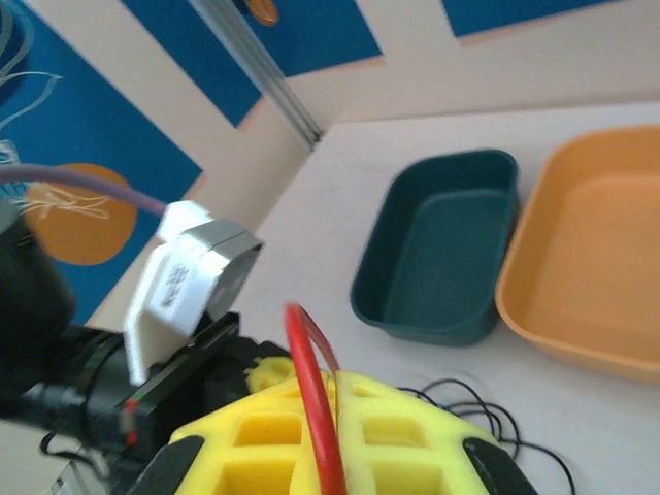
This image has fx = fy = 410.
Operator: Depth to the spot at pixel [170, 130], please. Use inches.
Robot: It's 27.9 inches away.
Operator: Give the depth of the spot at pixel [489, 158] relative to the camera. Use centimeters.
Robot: Around 48.8 centimeters.
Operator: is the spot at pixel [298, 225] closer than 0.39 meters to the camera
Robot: No.
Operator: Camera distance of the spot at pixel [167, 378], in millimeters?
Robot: The depth is 168 millimeters.
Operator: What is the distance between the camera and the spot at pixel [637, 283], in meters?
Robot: Estimated at 0.370 meters.
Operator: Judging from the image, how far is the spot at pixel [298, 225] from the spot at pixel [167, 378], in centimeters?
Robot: About 56.1 centimeters, straight-line.
